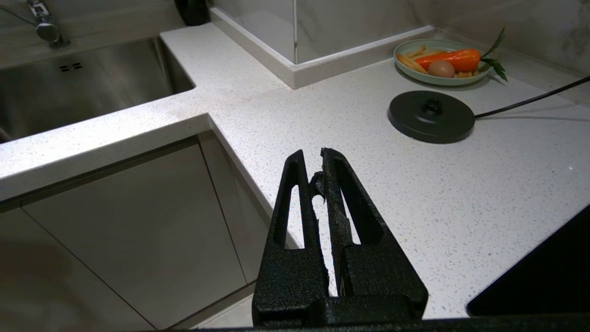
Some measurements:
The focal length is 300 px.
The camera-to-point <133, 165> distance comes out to 0.567 meters.
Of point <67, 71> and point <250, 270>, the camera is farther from point <250, 270>.
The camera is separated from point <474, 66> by 0.608 meters.
